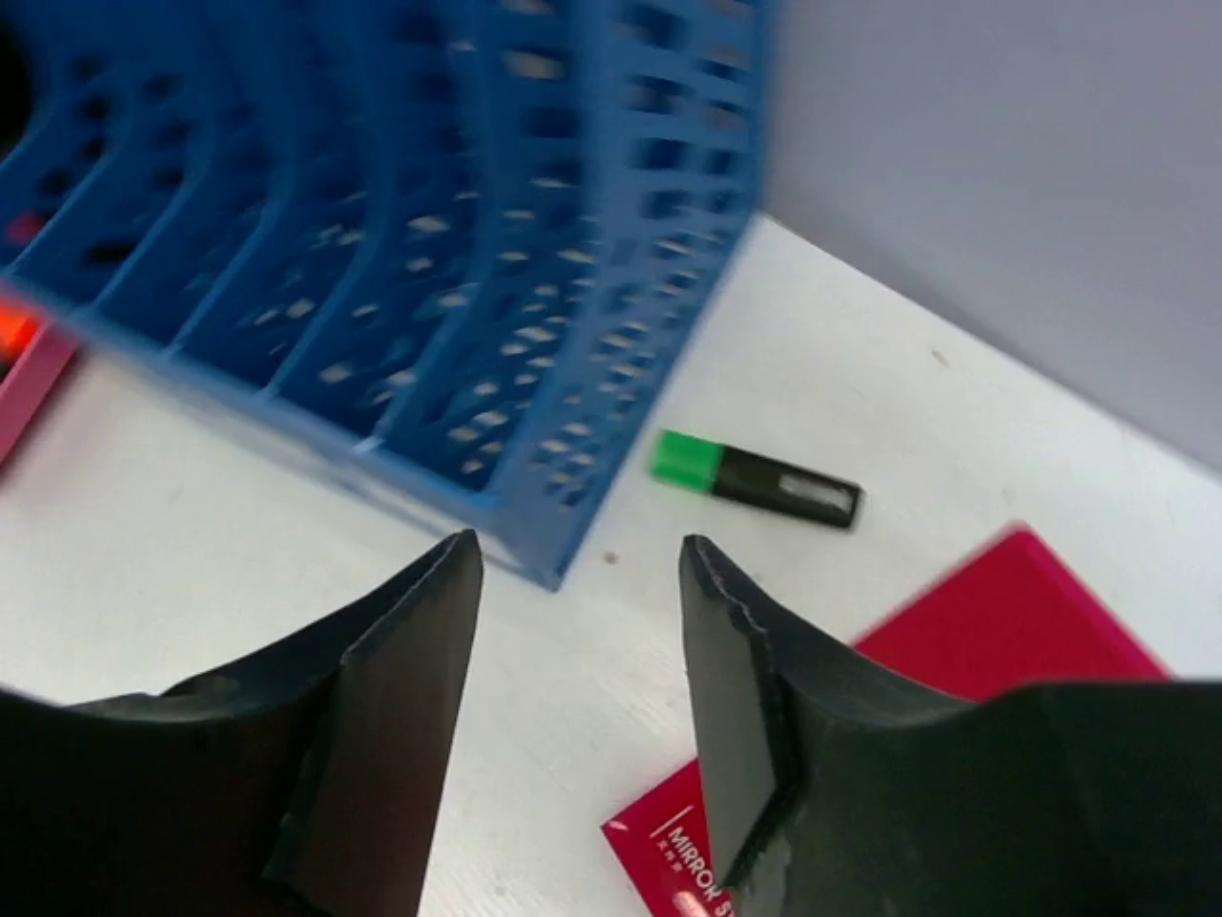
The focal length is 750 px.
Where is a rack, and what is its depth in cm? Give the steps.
Pixel: (421, 249)
Endpoints: (23, 295), (711, 295)
Apparent size = 711 - 23 = 688 px
Real size ≈ 32.3 cm
Distance from the camera = focal length * real size / apparent size = 750 * 32.3 / 688 = 35.2 cm
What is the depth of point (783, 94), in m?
0.373
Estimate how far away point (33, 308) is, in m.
0.333
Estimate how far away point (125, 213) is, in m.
0.367
